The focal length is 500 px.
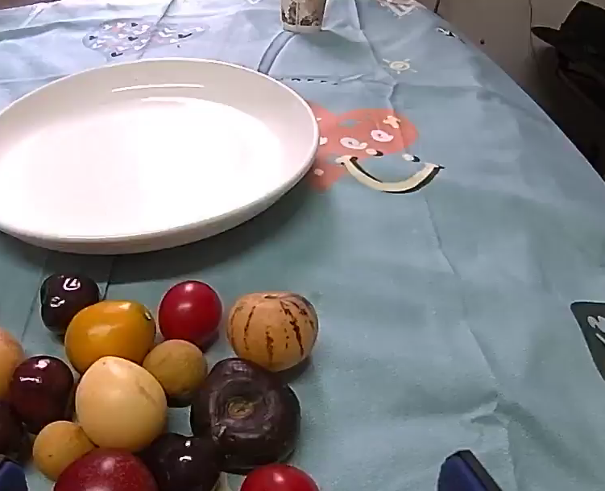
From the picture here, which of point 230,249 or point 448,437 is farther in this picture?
point 230,249

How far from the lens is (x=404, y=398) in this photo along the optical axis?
0.723ft

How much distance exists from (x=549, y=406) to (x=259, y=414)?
5.80 inches

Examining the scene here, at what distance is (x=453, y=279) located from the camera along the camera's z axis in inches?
11.28

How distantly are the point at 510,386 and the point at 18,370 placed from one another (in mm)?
234

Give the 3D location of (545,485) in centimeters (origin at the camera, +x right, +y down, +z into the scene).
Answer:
(11.6, 10.3, 18.8)

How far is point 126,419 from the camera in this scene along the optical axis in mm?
171

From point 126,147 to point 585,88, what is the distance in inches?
45.93

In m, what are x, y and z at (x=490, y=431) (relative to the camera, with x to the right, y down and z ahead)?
(0.090, 0.082, 0.207)

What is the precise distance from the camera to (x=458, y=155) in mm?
391

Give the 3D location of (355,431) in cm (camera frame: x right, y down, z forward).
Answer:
(2.5, 8.1, 20.6)

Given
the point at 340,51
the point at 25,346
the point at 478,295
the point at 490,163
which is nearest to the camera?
the point at 25,346

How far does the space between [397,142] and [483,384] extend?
9.11 inches

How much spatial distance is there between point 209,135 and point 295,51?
0.235m

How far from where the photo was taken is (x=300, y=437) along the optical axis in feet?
0.665

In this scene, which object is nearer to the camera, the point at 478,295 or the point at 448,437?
the point at 448,437

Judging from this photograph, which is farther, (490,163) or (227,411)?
(490,163)

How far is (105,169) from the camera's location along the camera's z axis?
333 mm

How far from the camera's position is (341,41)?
587 millimetres

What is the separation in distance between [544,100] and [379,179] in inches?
52.00

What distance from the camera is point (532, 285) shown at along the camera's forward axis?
288mm

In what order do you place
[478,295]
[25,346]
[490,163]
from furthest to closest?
1. [490,163]
2. [478,295]
3. [25,346]

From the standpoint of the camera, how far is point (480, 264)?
29.8 centimetres
